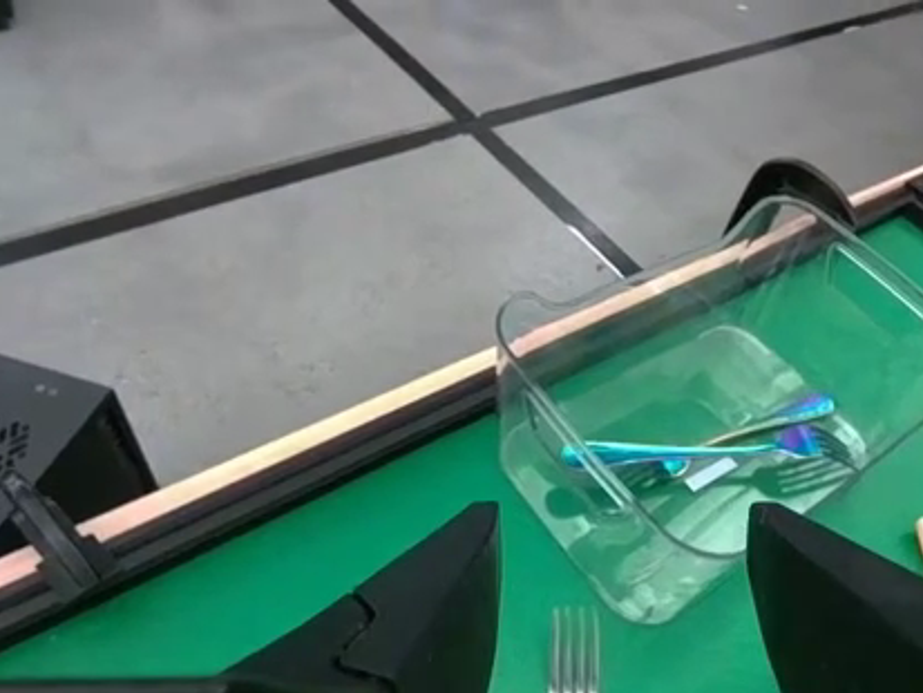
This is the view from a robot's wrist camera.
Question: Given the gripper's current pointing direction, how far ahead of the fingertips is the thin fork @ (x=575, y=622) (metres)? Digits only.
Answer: 0.218

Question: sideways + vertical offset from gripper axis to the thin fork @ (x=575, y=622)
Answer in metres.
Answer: left: 0.003, then down: 0.176

